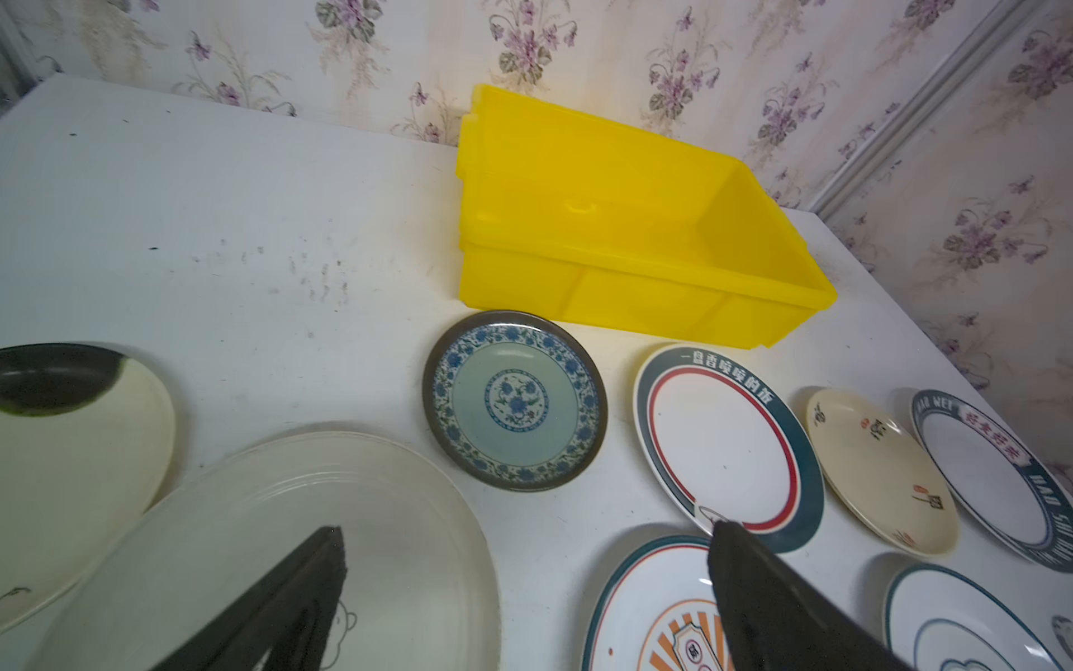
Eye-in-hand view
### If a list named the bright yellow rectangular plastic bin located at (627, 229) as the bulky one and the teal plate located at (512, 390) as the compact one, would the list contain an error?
No.

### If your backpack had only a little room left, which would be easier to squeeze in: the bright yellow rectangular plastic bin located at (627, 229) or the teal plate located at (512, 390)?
The teal plate.

